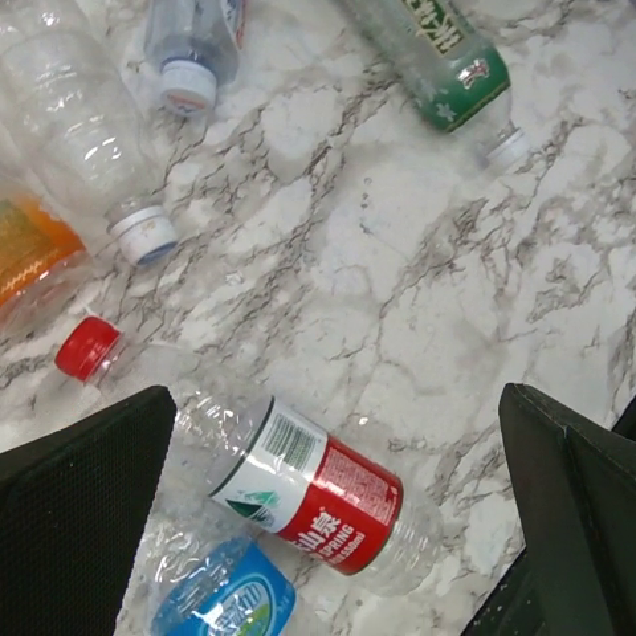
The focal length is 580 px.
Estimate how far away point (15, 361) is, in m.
0.305
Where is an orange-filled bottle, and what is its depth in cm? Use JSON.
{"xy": [4, 257], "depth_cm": 25.4}
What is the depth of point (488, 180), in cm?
45.4
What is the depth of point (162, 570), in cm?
31.7
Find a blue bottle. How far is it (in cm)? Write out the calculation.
Pixel: (195, 27)
Edges: (147, 58), (237, 58)
Size in pixels = 237 - 147 = 90 px
Physical size ≈ 5.4 cm
Depth = focal length · physical size / size in pixels = 580 · 5.4 / 90 = 34.8 cm
